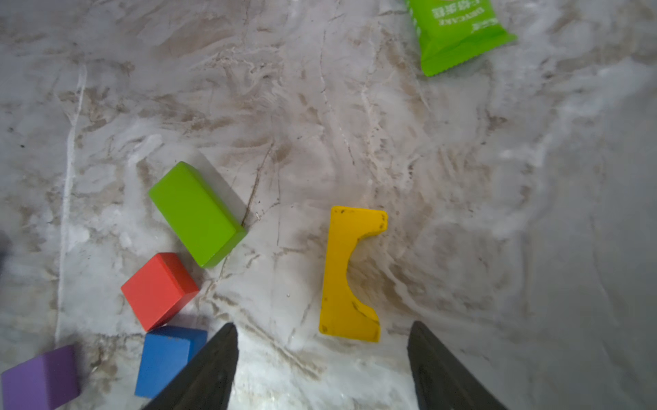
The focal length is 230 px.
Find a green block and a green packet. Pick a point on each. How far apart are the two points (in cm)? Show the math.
Green block: pixel (208, 229), depth ≈ 13.8 cm
Green packet: pixel (459, 30), depth ≈ 14.4 cm
Gap across the image ≈ 19.3 cm
Depth gap = 14.4 - 13.8 = 0.6 cm
Total distance = √(gap across the image² + depth gap²) = √(19.3² + 0.6²) = 19.3 cm
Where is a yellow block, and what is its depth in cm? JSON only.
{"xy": [347, 319], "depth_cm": 10.9}
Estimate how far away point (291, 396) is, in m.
0.13
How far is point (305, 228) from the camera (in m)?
0.15
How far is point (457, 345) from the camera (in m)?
0.13
